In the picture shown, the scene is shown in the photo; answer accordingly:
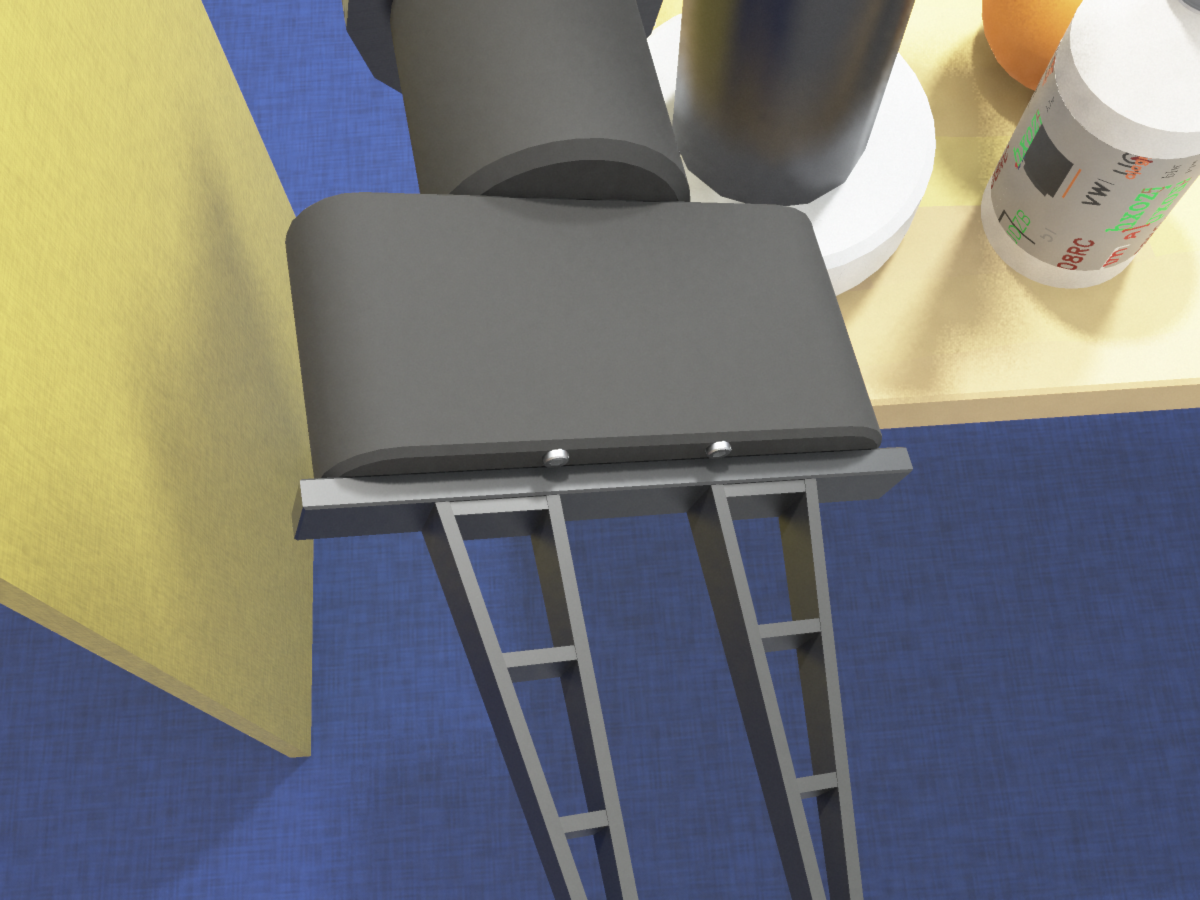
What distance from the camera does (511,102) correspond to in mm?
252

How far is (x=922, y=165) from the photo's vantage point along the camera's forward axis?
489 millimetres

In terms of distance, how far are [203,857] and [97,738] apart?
6.35 inches

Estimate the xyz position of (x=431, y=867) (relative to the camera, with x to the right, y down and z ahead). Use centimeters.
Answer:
(-15.9, 39.5, 117.8)

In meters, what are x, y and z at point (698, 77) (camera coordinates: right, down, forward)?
(0.034, -0.130, 0.436)

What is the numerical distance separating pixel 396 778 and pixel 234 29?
3.043 ft

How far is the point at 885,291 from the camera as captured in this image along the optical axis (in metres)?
0.509

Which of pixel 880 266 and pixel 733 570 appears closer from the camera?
pixel 733 570

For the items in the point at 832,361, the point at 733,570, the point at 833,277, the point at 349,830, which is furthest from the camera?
the point at 349,830

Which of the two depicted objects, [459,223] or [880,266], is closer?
[459,223]

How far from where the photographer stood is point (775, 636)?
9.33 inches

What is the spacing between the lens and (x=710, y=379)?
24.8cm

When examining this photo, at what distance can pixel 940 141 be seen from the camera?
0.535 meters

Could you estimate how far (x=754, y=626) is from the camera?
236mm

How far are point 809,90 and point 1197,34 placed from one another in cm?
12.1

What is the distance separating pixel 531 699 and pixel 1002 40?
34.09 inches

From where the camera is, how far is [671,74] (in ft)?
1.658

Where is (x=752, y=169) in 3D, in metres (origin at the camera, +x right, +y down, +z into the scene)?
(0.057, -0.104, 0.462)

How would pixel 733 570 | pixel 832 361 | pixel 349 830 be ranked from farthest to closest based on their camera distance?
pixel 349 830 → pixel 832 361 → pixel 733 570

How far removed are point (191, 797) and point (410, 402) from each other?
1.097 m

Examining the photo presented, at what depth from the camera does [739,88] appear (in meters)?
0.422

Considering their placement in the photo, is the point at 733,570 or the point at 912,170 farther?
the point at 912,170

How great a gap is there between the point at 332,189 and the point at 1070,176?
112.4 cm
